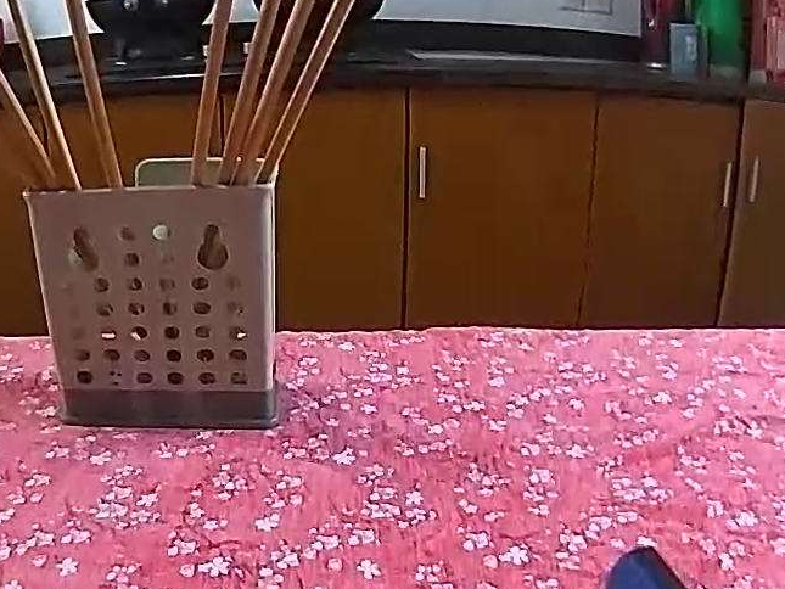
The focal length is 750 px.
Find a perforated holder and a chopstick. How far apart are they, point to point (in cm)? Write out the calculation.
Perforated holder: at (158, 276), depth ≈ 39.5 cm
Chopstick: at (90, 79), depth ≈ 33.8 cm
Offset in the image plane ≈ 9.5 cm
Depth offset = 39.5 - 33.8 = 5.7 cm
Total distance = sqrt(offset in the image plane^2 + depth offset^2) = sqrt(9.5^2 + 5.7^2) = 11.1 cm
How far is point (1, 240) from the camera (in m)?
1.576
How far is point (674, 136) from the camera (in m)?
1.484
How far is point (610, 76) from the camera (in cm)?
144.1
